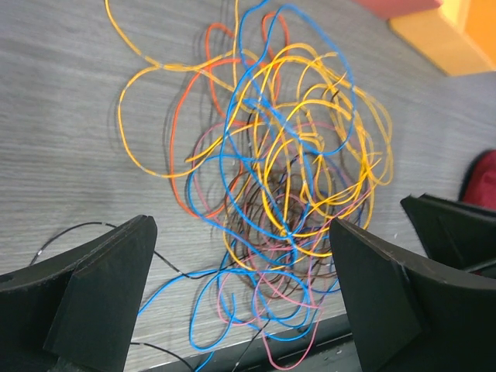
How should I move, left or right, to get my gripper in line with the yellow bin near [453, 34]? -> Right.
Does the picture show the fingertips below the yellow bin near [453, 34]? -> Yes.
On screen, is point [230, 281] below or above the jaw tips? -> Below.
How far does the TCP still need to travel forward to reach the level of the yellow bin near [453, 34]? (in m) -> Approx. 0.269 m.
